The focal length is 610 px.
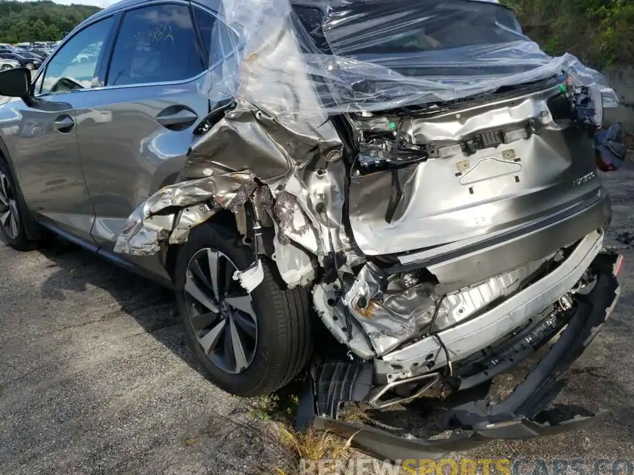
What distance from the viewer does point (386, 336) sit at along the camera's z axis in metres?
2.28

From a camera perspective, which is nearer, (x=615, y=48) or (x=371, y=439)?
(x=371, y=439)

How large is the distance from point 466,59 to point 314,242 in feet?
3.85

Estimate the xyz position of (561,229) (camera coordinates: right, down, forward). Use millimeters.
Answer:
(1050, -37, 2636)

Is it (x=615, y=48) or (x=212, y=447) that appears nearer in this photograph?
(x=212, y=447)

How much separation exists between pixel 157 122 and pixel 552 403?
89.3 inches

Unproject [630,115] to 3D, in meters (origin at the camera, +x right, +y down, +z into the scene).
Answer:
(4.47, -1.75, 8.72)

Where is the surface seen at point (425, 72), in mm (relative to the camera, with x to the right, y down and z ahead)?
(464, -708, 2601)

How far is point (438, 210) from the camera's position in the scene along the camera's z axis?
2408mm

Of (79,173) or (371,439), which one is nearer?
(371,439)

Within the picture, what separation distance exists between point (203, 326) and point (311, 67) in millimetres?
1429

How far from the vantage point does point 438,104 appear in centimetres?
242

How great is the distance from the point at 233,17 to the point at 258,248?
97 cm

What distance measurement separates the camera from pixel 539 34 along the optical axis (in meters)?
12.2

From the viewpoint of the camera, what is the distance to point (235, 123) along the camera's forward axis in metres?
2.34

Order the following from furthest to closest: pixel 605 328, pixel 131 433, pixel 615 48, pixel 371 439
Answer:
pixel 615 48, pixel 605 328, pixel 131 433, pixel 371 439

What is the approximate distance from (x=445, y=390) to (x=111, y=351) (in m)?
2.01

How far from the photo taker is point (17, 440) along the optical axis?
111 inches

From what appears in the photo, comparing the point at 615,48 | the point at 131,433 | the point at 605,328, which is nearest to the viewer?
the point at 131,433

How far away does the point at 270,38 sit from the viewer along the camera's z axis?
2.40 meters

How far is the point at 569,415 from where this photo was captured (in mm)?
2325

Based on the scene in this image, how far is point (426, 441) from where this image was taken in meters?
2.22

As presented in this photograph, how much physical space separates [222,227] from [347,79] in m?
0.85
